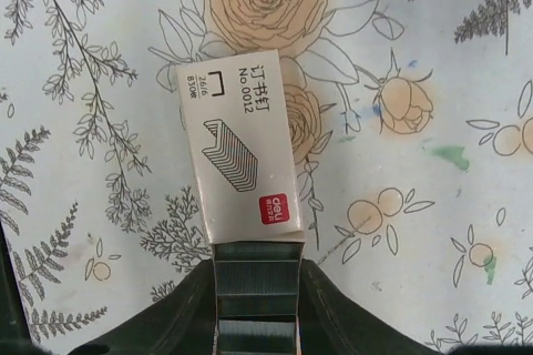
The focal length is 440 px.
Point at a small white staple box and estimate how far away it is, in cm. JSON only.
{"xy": [235, 120], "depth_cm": 12.5}
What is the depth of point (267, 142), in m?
0.12
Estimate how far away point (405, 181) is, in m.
0.15
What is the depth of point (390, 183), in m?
0.15
